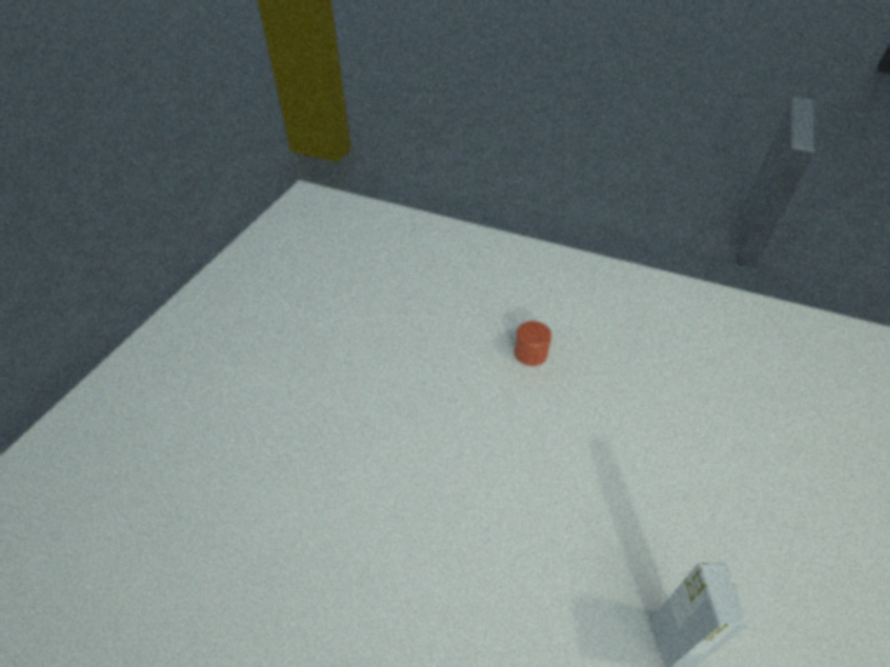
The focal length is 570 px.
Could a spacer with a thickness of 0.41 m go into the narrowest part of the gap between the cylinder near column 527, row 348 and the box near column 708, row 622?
no

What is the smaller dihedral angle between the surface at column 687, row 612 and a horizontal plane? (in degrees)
90°

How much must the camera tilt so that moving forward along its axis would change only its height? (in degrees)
43°

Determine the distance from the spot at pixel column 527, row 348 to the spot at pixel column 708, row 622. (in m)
0.23 m

